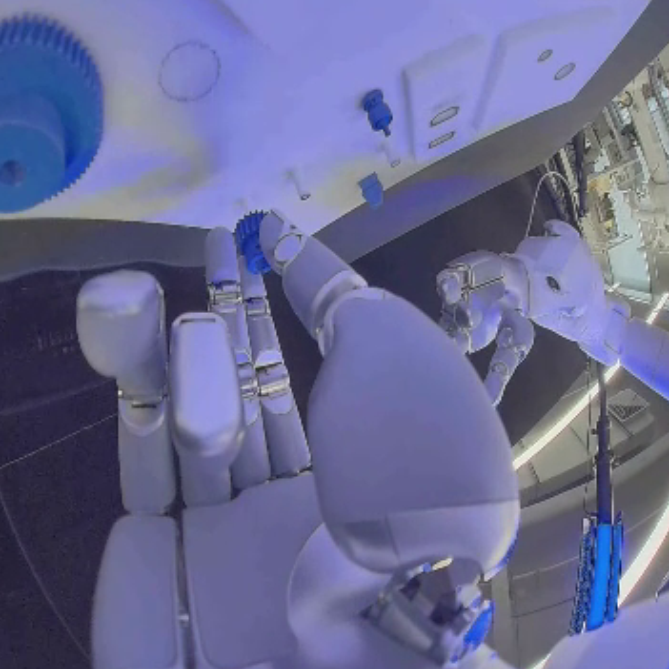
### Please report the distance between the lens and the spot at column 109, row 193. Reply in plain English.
Maybe 9.0 centimeters.

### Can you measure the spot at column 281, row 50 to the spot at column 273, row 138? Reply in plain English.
They're about 5.4 centimeters apart.

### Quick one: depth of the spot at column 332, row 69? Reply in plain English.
It's about 9.6 centimeters away.

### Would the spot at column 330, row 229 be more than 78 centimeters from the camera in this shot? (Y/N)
N

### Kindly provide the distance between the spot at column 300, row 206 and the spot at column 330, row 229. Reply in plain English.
The distance is about 12.4 centimeters.

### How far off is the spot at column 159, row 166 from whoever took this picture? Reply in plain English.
9.9 centimeters, roughly.

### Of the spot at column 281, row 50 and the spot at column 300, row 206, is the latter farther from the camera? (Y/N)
Y

